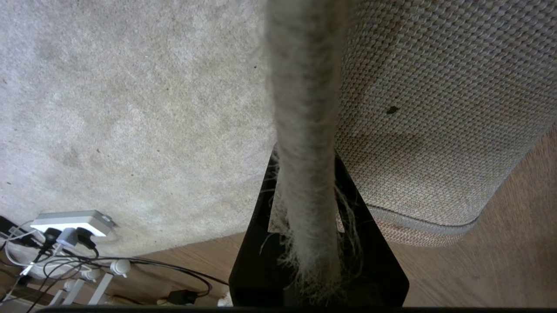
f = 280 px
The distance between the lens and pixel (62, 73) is 0.282 metres.
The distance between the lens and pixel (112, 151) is 0.372 metres.
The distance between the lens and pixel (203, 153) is 0.341 metres.
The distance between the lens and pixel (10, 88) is 0.312 metres.
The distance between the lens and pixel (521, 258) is 0.395 metres.
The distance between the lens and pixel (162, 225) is 0.527 metres.
